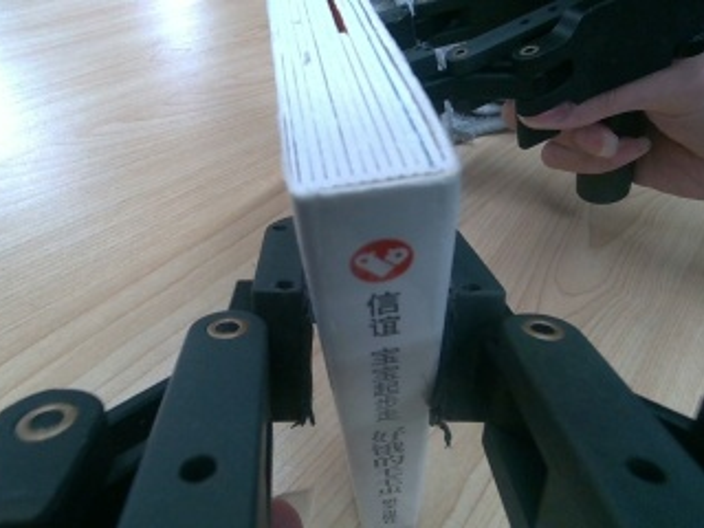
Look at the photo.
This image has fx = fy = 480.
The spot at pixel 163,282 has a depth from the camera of 19 centimetres.
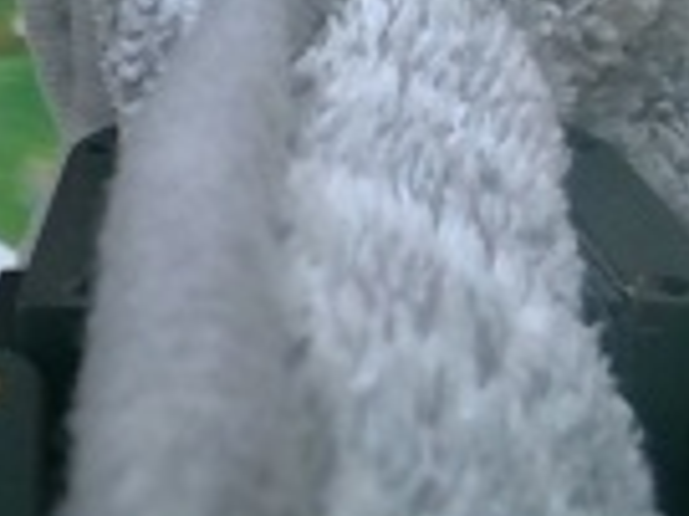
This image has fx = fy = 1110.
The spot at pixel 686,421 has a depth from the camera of 8 centimetres.
